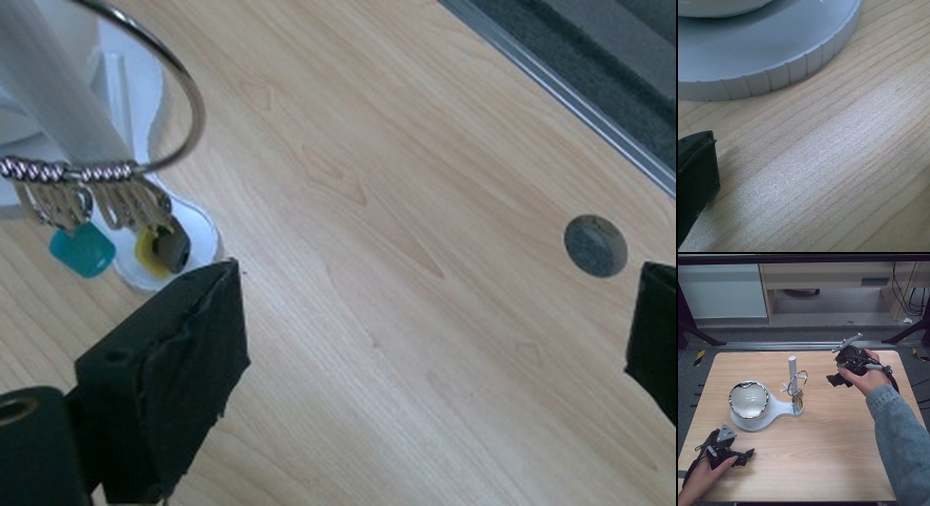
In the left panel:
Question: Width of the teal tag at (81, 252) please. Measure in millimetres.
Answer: Around 29 millimetres.

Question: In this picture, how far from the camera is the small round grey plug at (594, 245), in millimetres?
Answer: Around 330 millimetres.

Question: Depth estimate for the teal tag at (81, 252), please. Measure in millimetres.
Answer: Around 205 millimetres.

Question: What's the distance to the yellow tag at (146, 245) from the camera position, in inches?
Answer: Around 9.3 inches.

